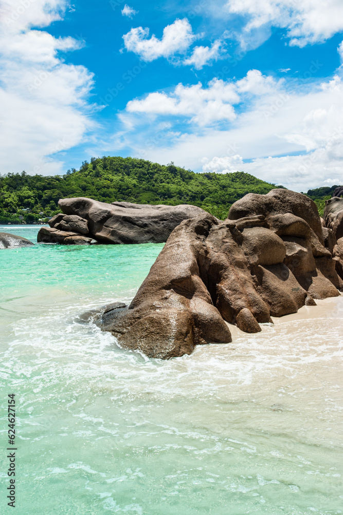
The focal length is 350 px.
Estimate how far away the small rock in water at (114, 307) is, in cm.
561.7
